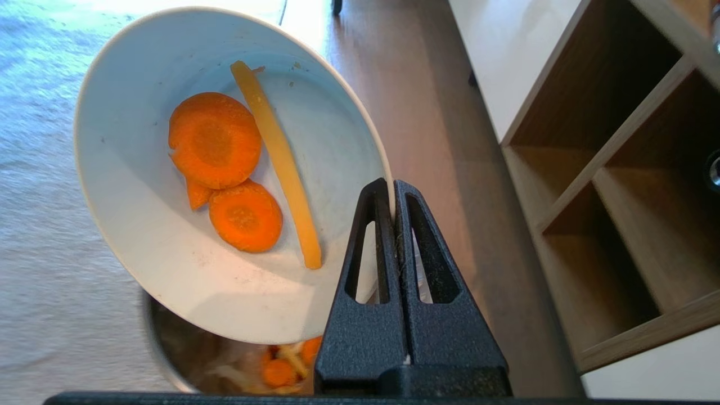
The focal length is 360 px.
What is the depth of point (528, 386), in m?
0.516
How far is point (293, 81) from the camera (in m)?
0.155
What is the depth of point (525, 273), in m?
0.629
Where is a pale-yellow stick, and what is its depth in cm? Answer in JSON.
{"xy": [278, 163], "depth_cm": 16.4}
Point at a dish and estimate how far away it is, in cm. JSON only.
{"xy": [169, 269], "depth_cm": 16.2}
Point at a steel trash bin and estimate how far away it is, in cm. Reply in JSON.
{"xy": [163, 360], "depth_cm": 23.4}
